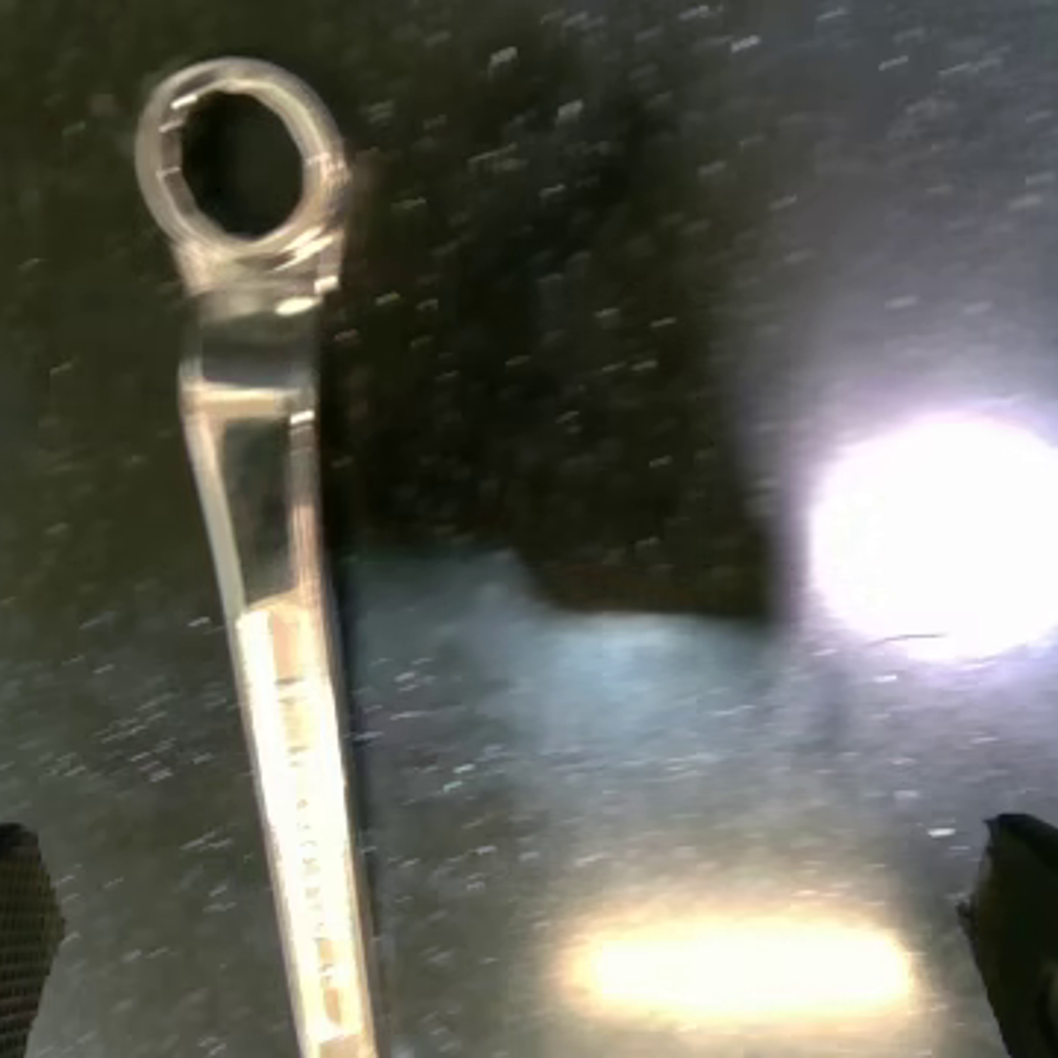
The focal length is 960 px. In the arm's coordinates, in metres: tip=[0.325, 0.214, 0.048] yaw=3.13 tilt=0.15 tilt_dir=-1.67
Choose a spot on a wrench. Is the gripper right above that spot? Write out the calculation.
Wrench: at (274, 586)
Going straight down, the gripper lands at: (504, 695)
Error right in the picture ≈ -0.031 m
Error up in the picture ≈ 0.018 m
Picture right, in the arm's axes = (cos(yaw), sin(yaw)) = (cos(3.13), sin(3.13)) = (-1.000, 0.012)
Picture up, in the arm's axes = (-sin(yaw), cos(yaw)) = (-0.012, -1.000)
Move = error right × picture right + error up × picture up = -0.031 × (-1.000, 0.012) + 0.018 × (-0.012, -1.000) = (0.031, -0.018) m
New position = tip + move = (0.325, 0.214) + (0.031, -0.018) = (0.356, 0.196) m
Length of the move = √(0.031² + (-0.018)²) = 0.036 m
Lined up (within 0.02 m)? 0.036 ≥ 0.02, so no
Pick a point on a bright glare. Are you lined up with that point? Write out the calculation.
Bright glare: at (950, 530)
Going straight down, the gripper lands at: (504, 695)
Error right in the picture ≈ 0.058 m
Error up in the picture ≈ 0.026 m
Picture right, in the arm's axes = (cos(yaw), sin(yaw)) = (cos(3.13), sin(3.13)) = (-1.000, 0.012)
Picture up, in the arm's axes = (-sin(yaw), cos(yaw)) = (-0.012, -1.000)
Move = error right × picture right + error up × picture up = 0.058 × (-1.000, 0.012) + 0.026 × (-0.012, -1.000) = (-0.058, -0.025) m
New position = tip + move = (0.325, 0.214) + (-0.058, -0.025) = (0.267, 0.189) m
Length of the move = √((-0.058)² + (-0.025)²) = 0.063 m
Lined up (within 0.02 m)? 0.063 ≥ 0.02, so no
